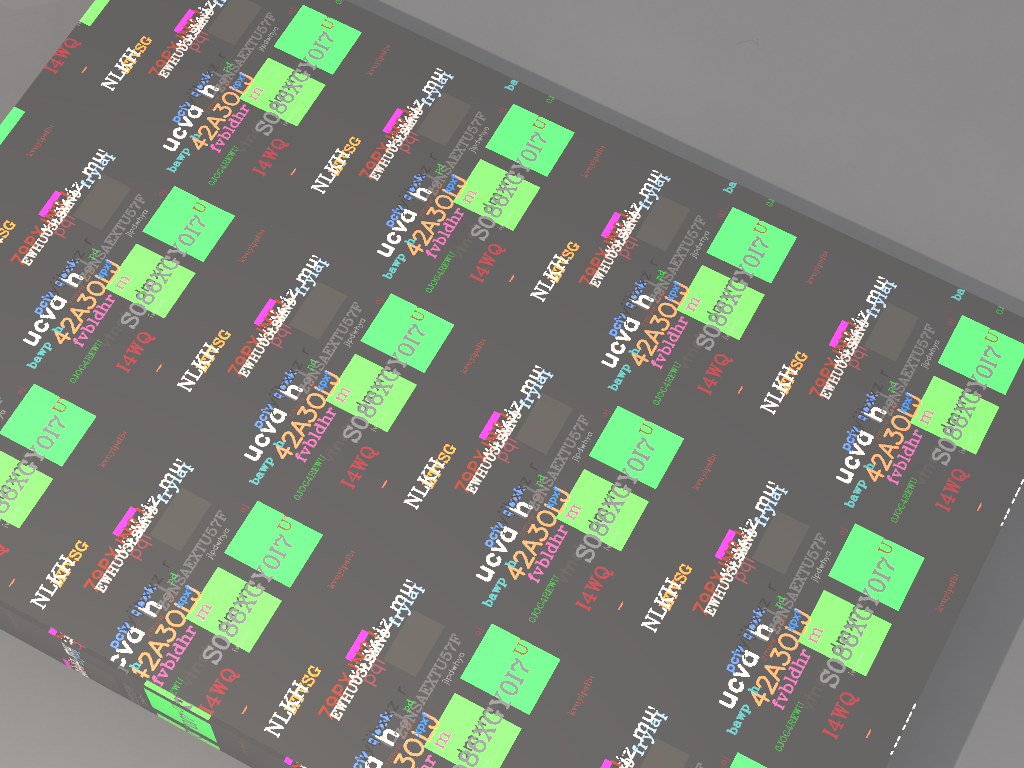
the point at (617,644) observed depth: 46.4 cm
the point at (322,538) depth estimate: 47.3 cm
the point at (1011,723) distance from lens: 48.2 cm
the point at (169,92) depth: 52.1 cm
